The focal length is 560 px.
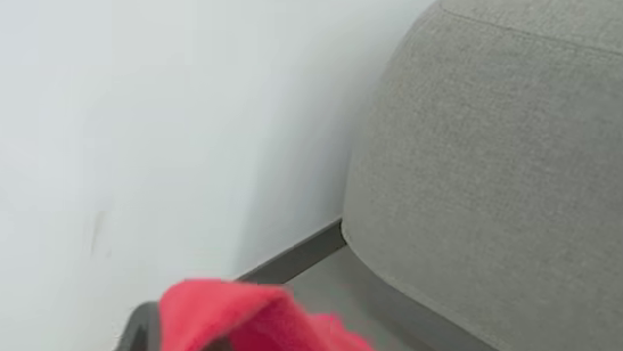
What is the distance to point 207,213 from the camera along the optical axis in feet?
1.62

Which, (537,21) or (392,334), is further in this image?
(392,334)

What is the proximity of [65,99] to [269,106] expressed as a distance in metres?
0.19

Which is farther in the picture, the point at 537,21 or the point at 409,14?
the point at 409,14

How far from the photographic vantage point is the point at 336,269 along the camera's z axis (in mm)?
633

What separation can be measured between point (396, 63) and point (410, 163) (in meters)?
0.08

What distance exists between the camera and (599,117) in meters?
0.35

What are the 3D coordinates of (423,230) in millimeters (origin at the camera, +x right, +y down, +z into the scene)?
(82, 42, 447)

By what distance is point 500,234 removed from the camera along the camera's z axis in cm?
40.2

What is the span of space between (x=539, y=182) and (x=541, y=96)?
2.04 inches

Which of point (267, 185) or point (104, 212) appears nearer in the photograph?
point (104, 212)

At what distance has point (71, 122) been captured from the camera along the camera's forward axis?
35.6cm

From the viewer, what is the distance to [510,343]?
0.42 m

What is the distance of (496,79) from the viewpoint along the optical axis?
38.9cm

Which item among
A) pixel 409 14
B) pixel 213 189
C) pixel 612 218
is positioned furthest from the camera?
pixel 409 14

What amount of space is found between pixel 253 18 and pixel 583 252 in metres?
0.27

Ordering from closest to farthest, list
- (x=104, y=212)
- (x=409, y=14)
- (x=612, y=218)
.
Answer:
(x=612, y=218) < (x=104, y=212) < (x=409, y=14)

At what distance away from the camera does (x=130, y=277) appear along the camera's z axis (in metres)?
0.46

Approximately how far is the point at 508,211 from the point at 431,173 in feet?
0.20

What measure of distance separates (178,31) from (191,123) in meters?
0.07

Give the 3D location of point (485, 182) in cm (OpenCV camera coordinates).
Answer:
(11.2, 0.6, 40.0)

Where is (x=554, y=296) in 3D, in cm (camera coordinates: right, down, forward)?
(15.2, 7.8, 38.7)

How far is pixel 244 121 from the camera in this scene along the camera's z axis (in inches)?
18.82
